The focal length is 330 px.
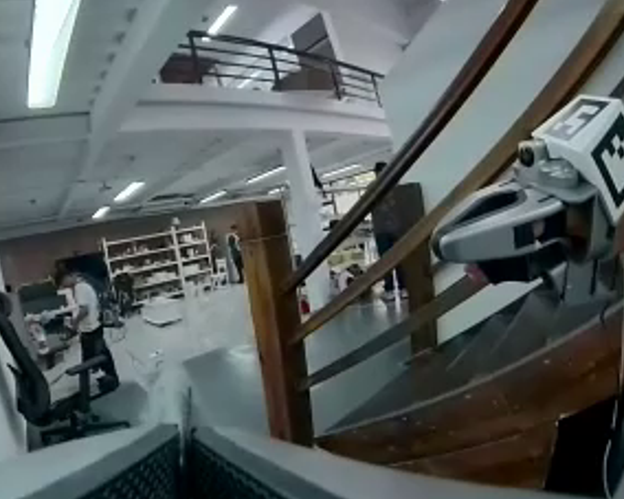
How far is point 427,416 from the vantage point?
1.12 meters

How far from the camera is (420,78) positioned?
219.6 centimetres

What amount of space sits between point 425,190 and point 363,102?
141.16 inches

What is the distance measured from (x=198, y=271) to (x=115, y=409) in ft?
12.24

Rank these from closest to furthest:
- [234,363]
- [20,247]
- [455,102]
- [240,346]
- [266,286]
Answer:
[455,102] → [266,286] → [234,363] → [240,346] → [20,247]

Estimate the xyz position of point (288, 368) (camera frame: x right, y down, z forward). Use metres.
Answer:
(-0.079, 0.500, 1.379)

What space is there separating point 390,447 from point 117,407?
1991 millimetres

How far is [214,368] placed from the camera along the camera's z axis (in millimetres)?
2874

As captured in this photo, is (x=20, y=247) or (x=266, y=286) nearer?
(x=266, y=286)

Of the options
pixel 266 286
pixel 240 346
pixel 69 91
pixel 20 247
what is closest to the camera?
pixel 266 286

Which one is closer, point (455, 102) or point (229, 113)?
point (455, 102)

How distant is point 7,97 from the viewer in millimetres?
1607

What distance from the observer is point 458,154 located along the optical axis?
217.1 cm

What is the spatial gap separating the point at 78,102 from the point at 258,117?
2076 millimetres

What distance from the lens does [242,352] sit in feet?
10.67

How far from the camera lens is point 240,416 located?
6.583ft

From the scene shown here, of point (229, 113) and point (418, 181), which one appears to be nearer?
point (418, 181)

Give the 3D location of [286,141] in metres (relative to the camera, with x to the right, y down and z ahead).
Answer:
(-0.276, -1.381, 4.253)

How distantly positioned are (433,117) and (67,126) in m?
2.93

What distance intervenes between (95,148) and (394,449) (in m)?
3.40

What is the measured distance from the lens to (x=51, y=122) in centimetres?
219.2

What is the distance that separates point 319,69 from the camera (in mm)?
5065

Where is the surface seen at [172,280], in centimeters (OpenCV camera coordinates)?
(-236.9, 53.1, 535.1)
